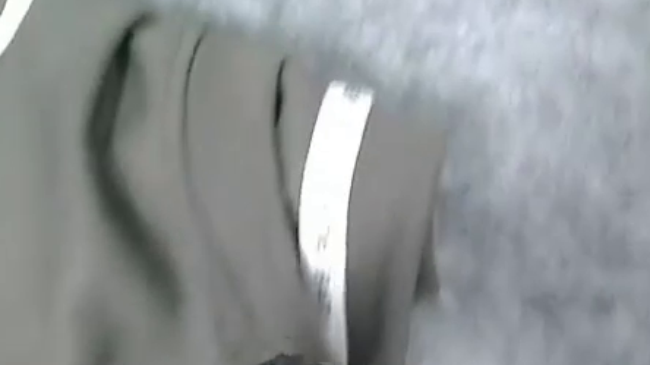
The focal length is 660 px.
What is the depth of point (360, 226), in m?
0.15
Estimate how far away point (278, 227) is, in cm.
15.4
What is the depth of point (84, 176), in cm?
15.1
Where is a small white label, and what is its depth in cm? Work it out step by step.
Pixel: (335, 144)
Endpoints: (298, 222), (348, 227)
Size in the image = √((348 − 298)² + (227 − 222)²) = 50 px
Real size ≈ 1.2 cm
Depth = focal length × real size / size in the image = 660 × 1.2 / 50 = 15.8 cm
